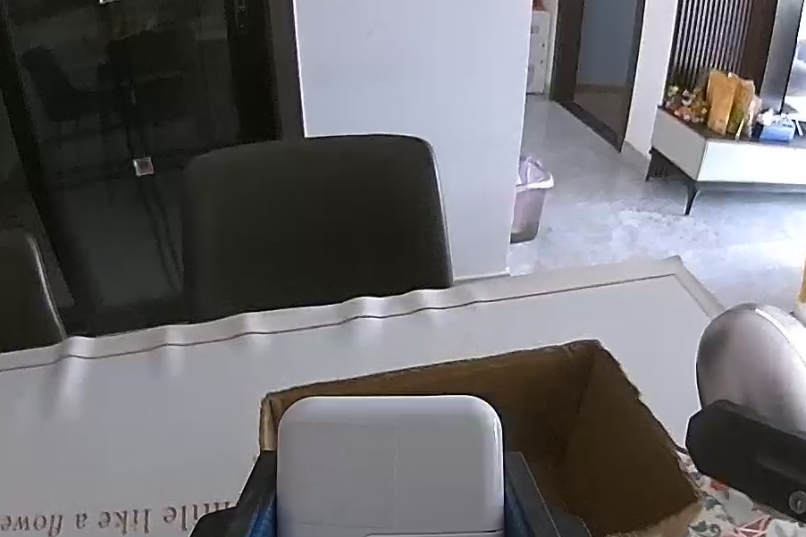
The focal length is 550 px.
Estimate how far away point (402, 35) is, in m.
1.167
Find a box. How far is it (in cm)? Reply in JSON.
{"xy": [601, 459], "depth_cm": 36.7}
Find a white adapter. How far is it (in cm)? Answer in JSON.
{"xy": [388, 487], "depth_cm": 9.9}
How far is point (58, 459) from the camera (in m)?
0.454
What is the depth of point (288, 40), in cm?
111.4
